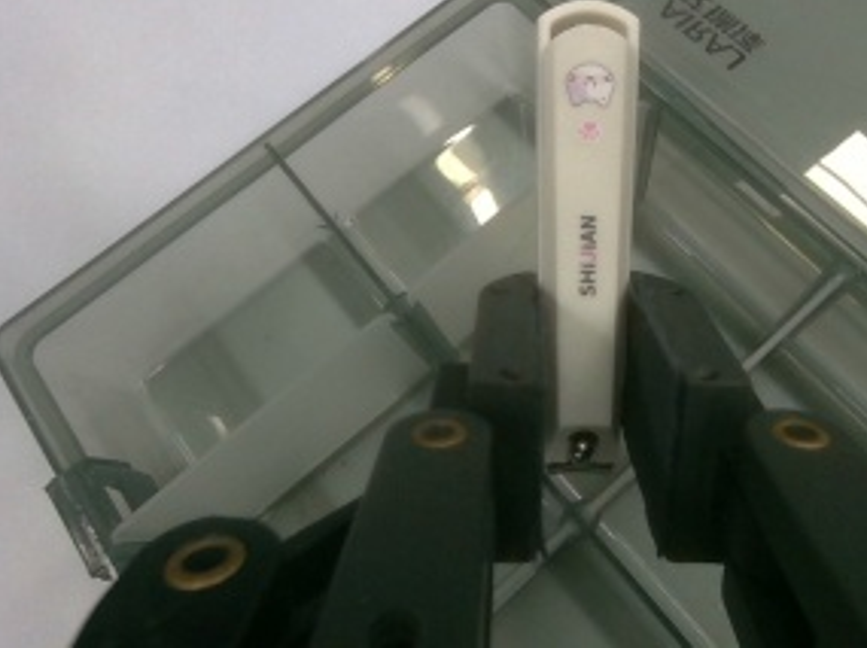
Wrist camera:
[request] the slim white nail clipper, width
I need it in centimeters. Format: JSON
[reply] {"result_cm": 1.2}
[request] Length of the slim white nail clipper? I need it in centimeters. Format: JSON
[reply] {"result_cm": 6.2}
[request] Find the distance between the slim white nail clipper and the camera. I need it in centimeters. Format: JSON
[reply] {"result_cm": 7.9}
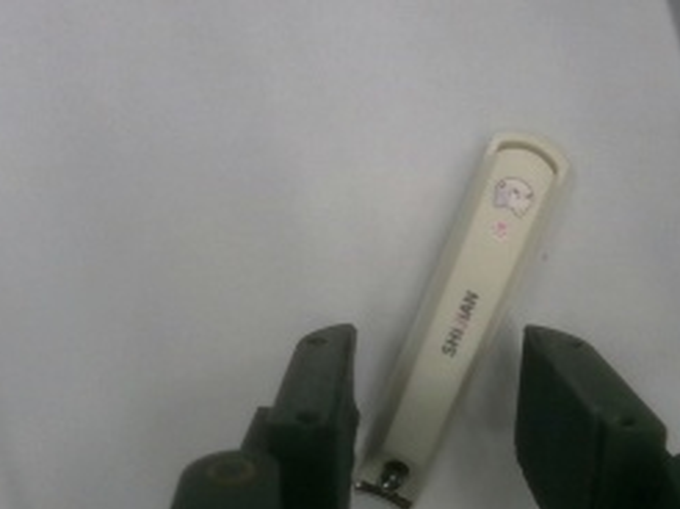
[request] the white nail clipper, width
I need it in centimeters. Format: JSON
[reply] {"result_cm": 1.4}
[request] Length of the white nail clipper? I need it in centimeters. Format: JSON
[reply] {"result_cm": 7.2}
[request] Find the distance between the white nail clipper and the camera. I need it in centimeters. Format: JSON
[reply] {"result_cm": 10.6}
